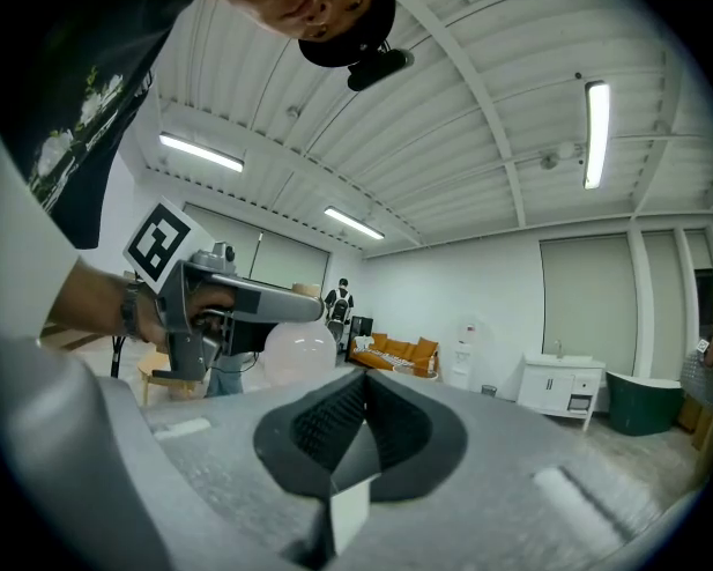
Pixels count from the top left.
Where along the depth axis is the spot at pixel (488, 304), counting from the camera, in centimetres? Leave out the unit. 269
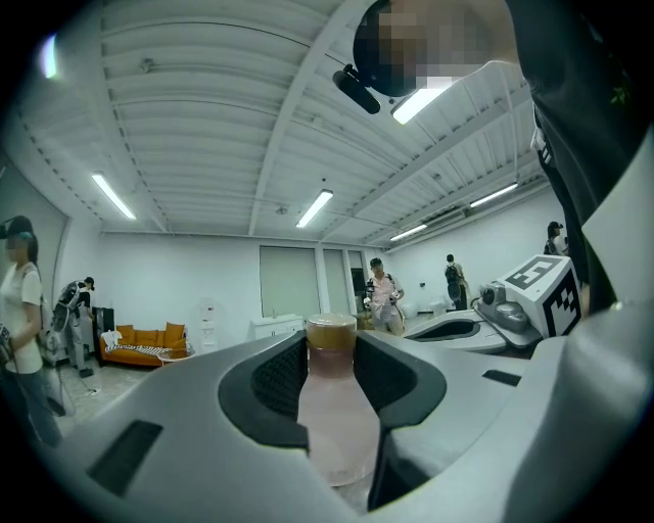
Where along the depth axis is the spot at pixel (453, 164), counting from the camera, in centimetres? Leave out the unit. 217
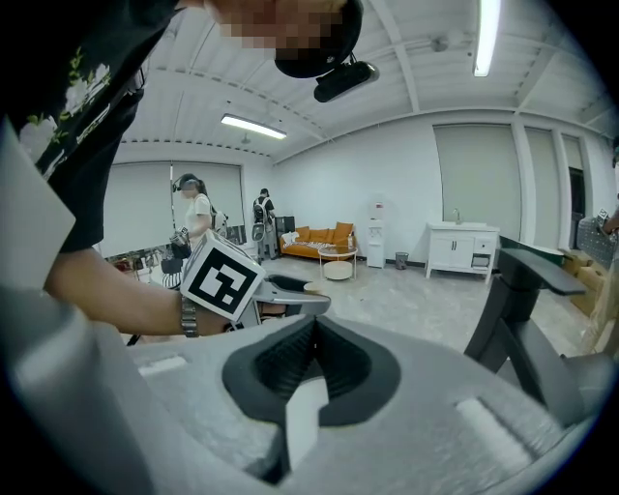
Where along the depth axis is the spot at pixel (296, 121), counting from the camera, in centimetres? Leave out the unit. 239
